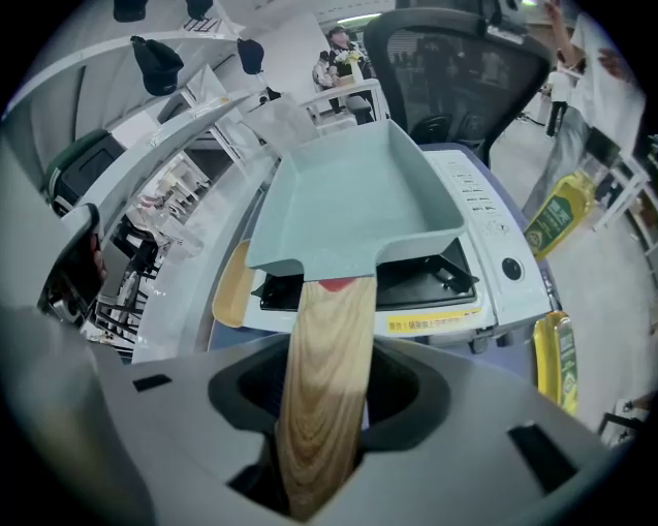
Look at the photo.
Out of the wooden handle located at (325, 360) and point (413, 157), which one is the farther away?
point (413, 157)
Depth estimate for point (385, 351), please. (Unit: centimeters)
7.7
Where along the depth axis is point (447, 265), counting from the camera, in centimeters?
11.6
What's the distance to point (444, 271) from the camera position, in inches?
4.7
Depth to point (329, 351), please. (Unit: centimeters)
7.9
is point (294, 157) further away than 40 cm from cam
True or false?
False.
